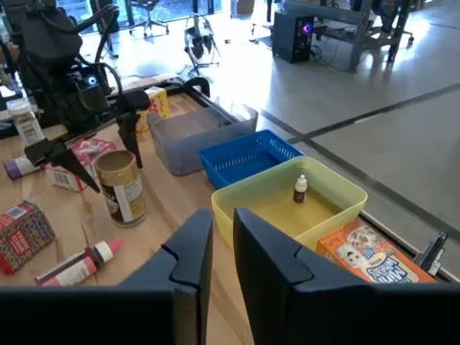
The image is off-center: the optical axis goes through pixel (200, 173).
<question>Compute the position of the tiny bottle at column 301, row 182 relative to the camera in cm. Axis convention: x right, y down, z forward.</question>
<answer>(16.0, 1.7, 48.3)</answer>
